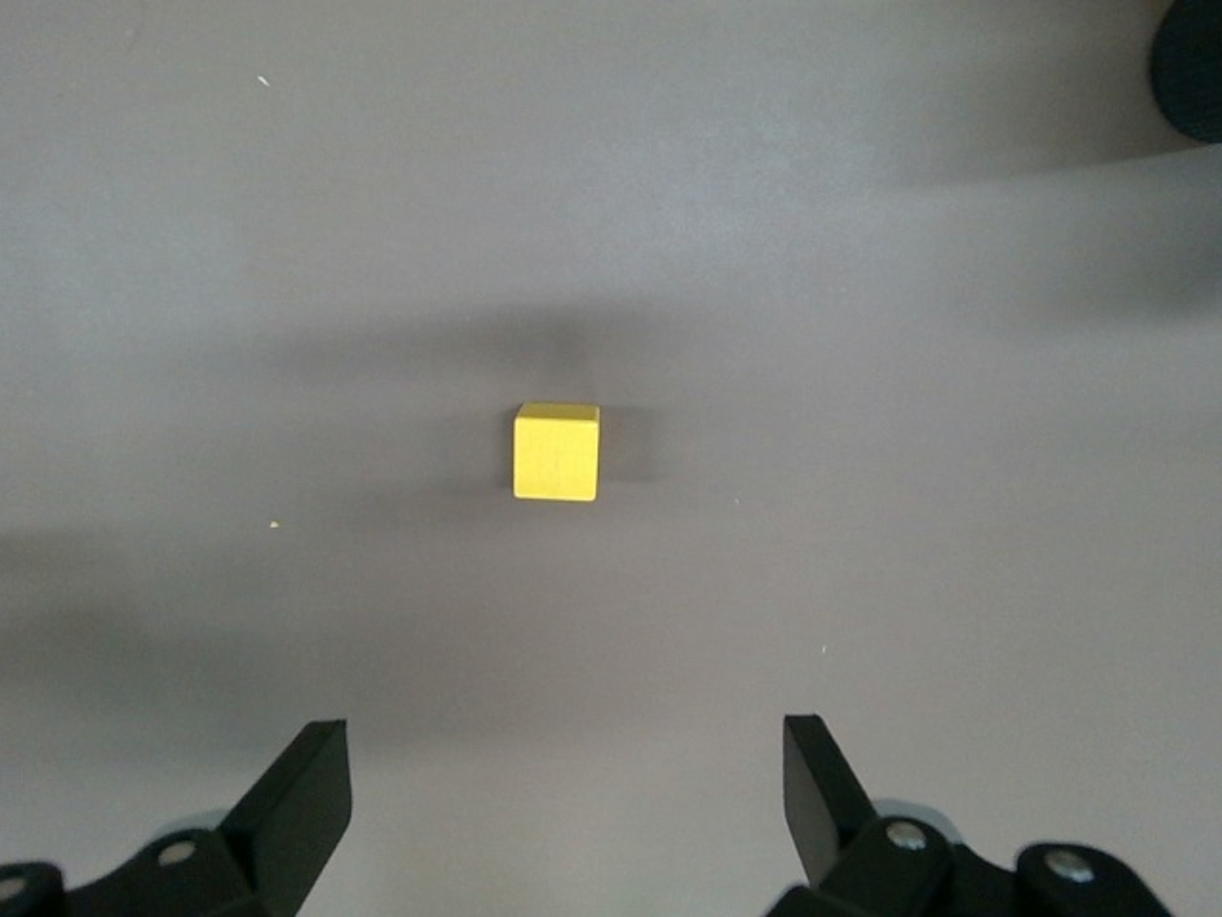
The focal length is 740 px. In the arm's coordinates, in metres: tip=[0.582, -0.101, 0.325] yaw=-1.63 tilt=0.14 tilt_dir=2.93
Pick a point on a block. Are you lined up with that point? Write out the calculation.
Block: pixel (556, 451)
Going straight down, the gripper lands at: (603, 428)
Error right in the image ≈ -0.027 m
Error up in the image ≈ -0.005 m
Image right, in the arm's axes = (cos(yaw), sin(yaw)) = (cos(-1.63), sin(-1.63)) = (-0.059, -0.998)
Image up, in the arm's axes = (-sin(yaw), cos(yaw)) = (0.998, -0.059)
Move = error right · image right + error up · image up = -0.027 · (-0.059, -0.998) + (-0.005) · (0.998, -0.059) = (-0.003, 0.027) m
Goal = tip + move = (0.582, -0.101) + (-0.003, 0.027) = (0.579, -0.074) m
Distance to move = √((-0.003)² + 0.027²) = 0.027 m
Lined up (within 0.02 m)? 0.027 ≥ 0.02, so no
